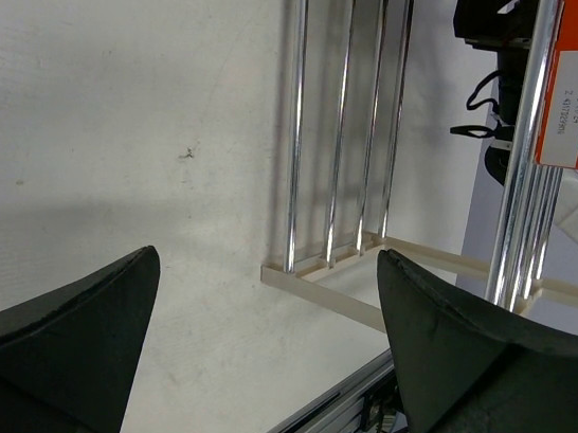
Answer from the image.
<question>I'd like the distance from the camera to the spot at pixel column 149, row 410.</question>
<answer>12.3 in</answer>
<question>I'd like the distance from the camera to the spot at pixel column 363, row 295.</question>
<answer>21.9 in</answer>
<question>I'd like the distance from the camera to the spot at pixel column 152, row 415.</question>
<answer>12.4 in</answer>
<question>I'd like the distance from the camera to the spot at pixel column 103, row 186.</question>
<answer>9.7 in</answer>
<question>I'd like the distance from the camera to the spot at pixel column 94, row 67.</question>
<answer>9.0 in</answer>
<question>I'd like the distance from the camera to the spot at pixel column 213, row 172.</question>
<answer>12.2 in</answer>
